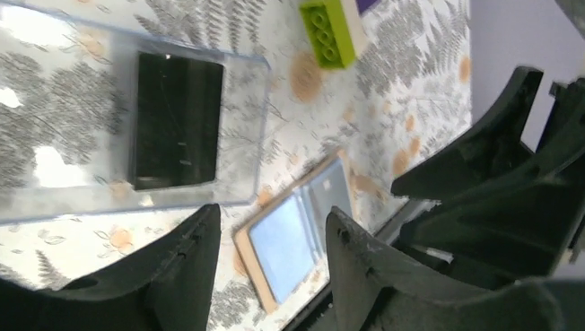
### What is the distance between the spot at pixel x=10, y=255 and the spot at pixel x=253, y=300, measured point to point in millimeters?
The estimated distance from the spot at pixel x=253, y=300 to the spot at pixel x=10, y=255 is 214 mm.

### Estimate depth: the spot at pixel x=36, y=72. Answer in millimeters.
The distance from the camera to the spot at pixel x=36, y=72 is 207 mm.

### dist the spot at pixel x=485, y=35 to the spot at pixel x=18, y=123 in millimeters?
The spot at pixel x=485, y=35 and the spot at pixel x=18, y=123 are 634 mm apart.

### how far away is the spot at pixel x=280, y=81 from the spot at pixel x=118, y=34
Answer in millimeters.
The estimated distance from the spot at pixel x=280, y=81 to the spot at pixel x=118, y=34 is 143 mm.

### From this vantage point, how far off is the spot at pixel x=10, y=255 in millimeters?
The distance from the camera to the spot at pixel x=10, y=255 is 214 mm.

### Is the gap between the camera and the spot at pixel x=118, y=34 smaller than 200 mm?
No

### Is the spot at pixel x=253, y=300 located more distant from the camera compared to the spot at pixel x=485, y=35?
No

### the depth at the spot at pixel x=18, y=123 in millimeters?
Looking through the camera, the spot at pixel x=18, y=123 is about 205 mm away.

